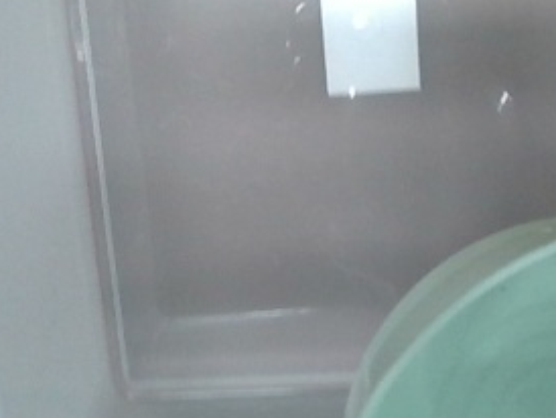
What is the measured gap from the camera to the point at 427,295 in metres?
0.155

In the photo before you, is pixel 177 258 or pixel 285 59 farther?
pixel 177 258

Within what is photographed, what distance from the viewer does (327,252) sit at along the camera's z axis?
0.316 m

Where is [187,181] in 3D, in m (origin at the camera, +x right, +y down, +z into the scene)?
(-0.034, -0.011, 0.312)

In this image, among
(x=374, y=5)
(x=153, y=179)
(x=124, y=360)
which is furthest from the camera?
(x=124, y=360)

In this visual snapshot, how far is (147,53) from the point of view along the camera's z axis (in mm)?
300

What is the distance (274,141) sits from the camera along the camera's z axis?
30.5 cm

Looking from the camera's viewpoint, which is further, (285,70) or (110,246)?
(110,246)

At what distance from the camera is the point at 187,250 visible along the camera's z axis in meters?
0.320

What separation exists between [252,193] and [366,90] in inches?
2.35

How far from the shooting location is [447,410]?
18.1 cm

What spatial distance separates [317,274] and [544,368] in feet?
0.481

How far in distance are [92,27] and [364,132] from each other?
0.107m

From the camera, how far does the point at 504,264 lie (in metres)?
0.135

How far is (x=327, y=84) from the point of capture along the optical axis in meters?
0.298

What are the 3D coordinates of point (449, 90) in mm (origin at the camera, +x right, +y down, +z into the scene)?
(65, -45, 294)

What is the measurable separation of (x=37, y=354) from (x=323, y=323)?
110 millimetres

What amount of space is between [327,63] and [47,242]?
0.118 meters

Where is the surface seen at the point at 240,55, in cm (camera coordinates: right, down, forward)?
(-1.3, -5.7, 29.8)

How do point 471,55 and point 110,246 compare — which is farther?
point 110,246

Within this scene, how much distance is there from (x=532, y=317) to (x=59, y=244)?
0.182 meters

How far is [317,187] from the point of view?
1.012 feet

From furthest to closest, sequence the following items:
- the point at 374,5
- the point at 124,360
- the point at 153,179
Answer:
the point at 124,360 → the point at 153,179 → the point at 374,5
